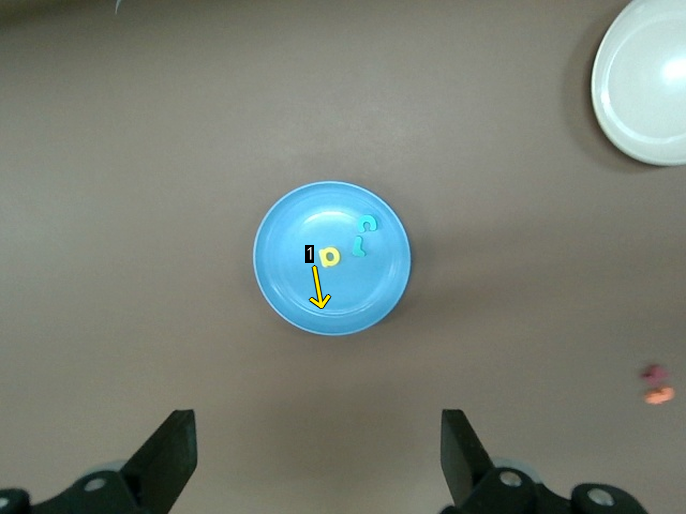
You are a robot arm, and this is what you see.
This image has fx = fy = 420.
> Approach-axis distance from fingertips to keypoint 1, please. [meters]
0.39 meters
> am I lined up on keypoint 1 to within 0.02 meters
No
